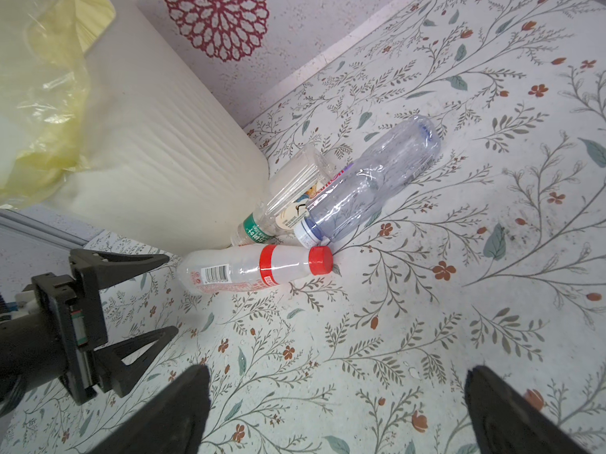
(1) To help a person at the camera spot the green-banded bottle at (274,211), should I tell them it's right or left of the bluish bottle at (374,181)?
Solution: Left.
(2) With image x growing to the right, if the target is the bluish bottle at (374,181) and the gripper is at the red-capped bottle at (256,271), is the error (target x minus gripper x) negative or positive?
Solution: Positive.
